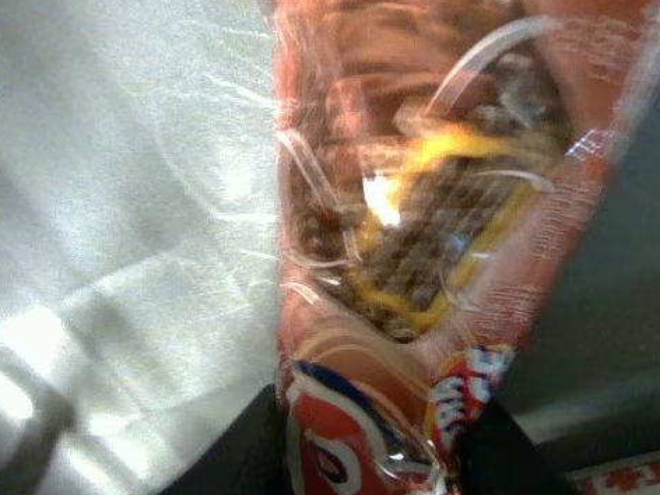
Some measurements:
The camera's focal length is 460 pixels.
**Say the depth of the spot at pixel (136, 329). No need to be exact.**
10 cm

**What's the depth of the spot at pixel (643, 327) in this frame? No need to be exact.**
8 cm

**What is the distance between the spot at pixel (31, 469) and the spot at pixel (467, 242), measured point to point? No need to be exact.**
12 cm

